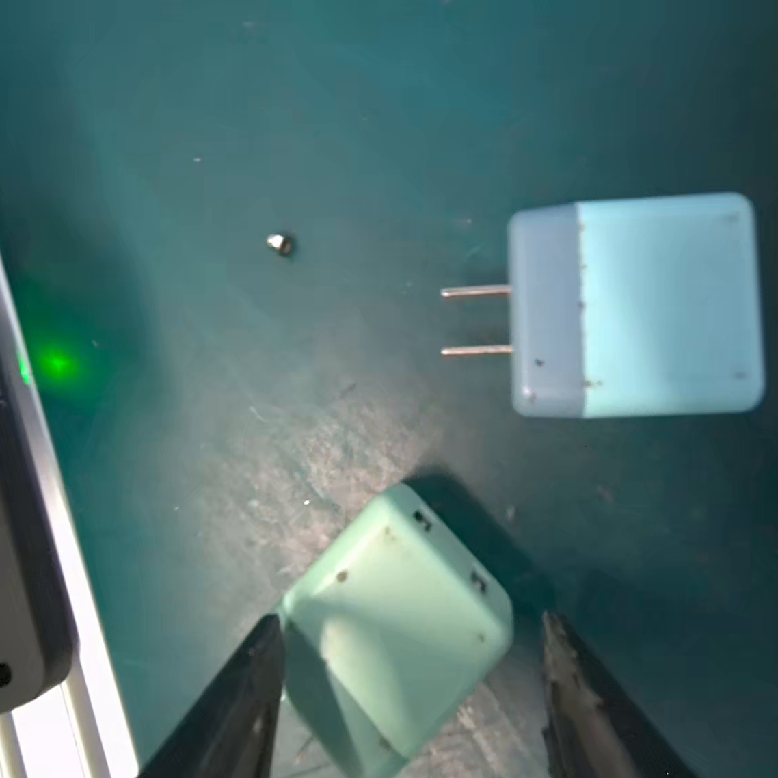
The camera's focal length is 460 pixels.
Right or left: which way to slide the gripper toward the tiny screw at column 280, row 243? Return JSON.
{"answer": "left"}
How close are the fingertips to the mint green plug at column 395, row 633, distance-wise in centimeters? Return JSON.
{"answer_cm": 0.9}
Report the depth value at the tiny screw at column 280, row 243. Give it in centimeters. Return JSON.
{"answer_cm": 13.4}
Estimate the vertical offset, in the gripper frame, from the end-effector axis to the tiny screw at column 280, row 243. Give it in centimeters. Return JSON. Use signs: + is down.
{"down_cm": -6.4}
